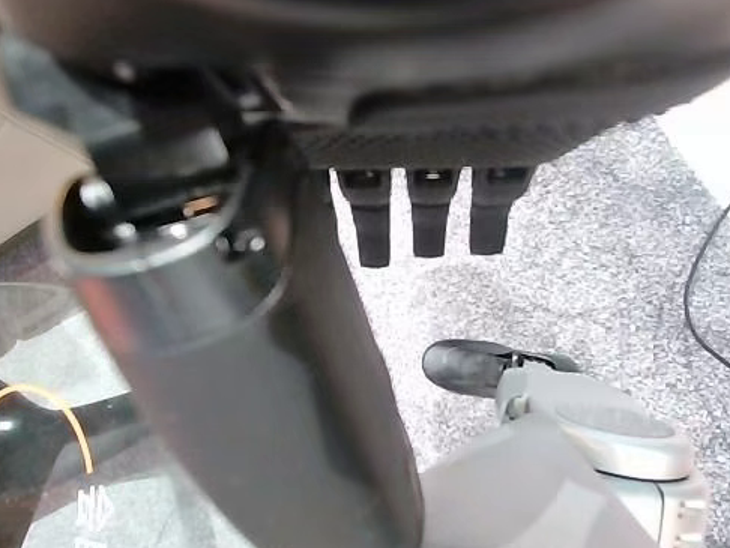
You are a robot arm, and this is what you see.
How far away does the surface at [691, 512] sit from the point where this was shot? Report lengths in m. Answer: 0.207 m
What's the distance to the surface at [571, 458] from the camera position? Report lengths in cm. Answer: 14.9 cm
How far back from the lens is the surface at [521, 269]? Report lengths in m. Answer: 0.559 m
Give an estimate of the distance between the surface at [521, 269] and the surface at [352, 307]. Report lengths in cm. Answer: 52.4 cm
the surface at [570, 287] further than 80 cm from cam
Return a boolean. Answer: False
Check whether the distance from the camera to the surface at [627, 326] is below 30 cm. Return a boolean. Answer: False
